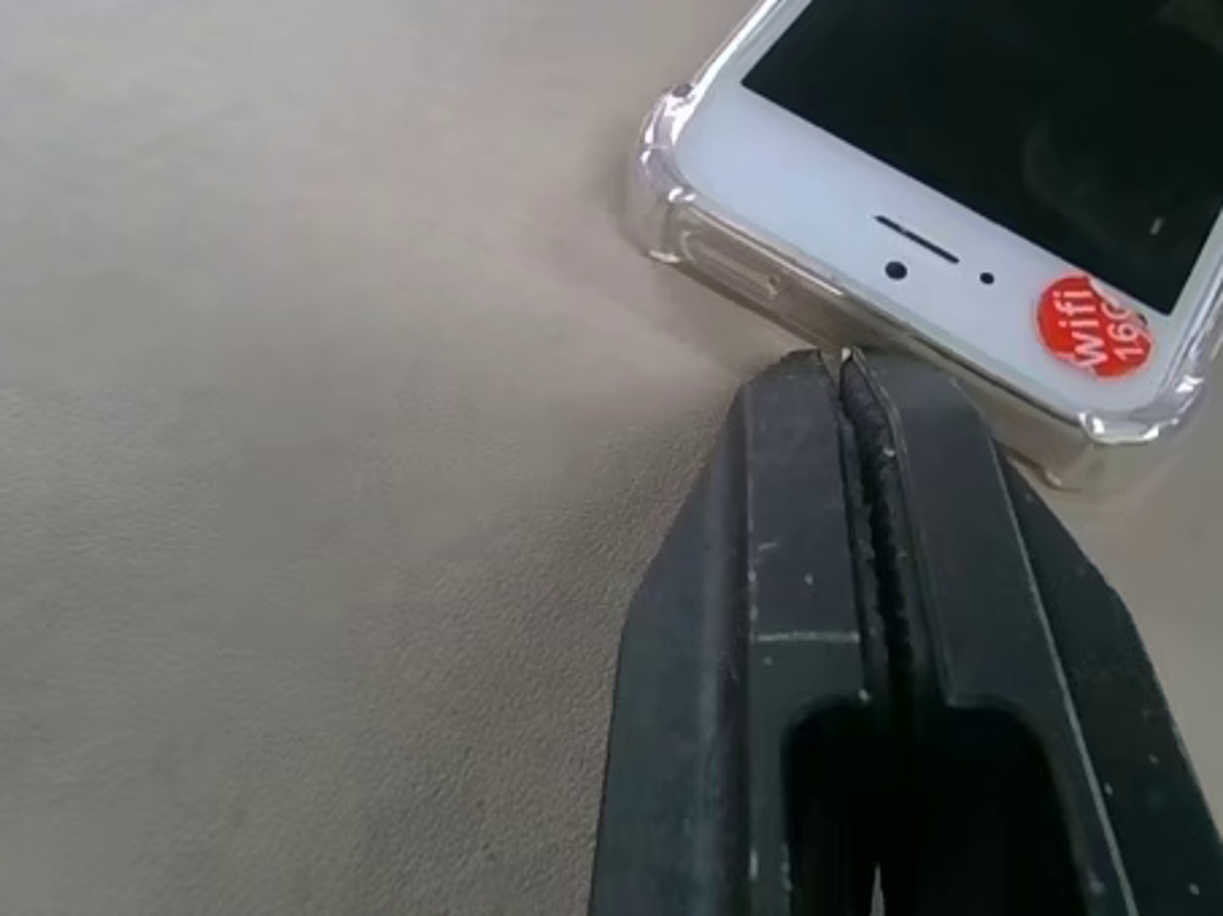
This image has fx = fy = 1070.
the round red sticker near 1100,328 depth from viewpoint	10.0 centimetres.
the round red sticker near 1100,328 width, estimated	1.1 centimetres.
